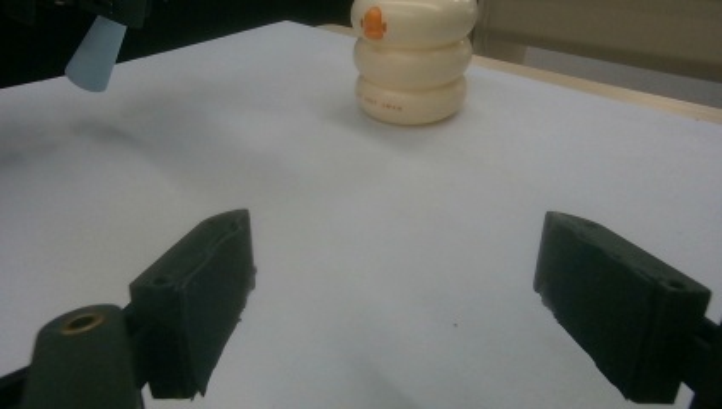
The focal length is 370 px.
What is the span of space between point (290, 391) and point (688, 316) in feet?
0.455

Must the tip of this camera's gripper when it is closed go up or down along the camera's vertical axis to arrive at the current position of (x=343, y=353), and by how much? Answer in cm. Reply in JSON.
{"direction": "down", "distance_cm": 6.1}

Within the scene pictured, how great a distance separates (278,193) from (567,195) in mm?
200

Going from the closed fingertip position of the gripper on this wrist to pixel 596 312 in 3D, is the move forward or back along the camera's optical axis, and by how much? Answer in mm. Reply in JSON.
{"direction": "back", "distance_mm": 34}

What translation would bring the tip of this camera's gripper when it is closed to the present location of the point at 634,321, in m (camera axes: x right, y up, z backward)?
(0.043, -0.015, 0.043)

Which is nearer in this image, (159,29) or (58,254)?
(58,254)

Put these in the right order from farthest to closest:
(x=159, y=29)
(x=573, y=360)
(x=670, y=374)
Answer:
(x=159, y=29) → (x=573, y=360) → (x=670, y=374)

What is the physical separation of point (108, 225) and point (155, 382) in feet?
0.717

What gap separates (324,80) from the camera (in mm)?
429

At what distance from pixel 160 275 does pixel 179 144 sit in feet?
0.963

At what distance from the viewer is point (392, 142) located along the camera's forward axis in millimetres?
313

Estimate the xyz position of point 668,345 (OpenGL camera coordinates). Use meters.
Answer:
(0.056, -0.026, -0.067)

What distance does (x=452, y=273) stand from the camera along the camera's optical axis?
201 mm

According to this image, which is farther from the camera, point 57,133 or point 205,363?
point 57,133

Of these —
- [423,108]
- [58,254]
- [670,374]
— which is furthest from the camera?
[423,108]

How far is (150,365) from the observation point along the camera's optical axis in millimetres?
66

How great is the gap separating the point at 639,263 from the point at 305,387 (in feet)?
0.433

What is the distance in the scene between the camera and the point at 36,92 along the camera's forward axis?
0.420 metres

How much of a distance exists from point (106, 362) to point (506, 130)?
0.330 meters

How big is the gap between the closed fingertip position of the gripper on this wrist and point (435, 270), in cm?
10.1

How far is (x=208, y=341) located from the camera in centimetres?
7.2

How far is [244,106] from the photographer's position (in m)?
0.380

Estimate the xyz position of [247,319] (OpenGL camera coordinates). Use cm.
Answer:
(-5.6, -5.7, -18.3)

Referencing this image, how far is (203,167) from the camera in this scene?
0.293 meters

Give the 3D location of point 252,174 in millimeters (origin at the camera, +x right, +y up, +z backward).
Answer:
(-82, 23, -282)

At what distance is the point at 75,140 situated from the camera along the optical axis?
1.095ft

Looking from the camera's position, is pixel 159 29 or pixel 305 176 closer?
pixel 305 176
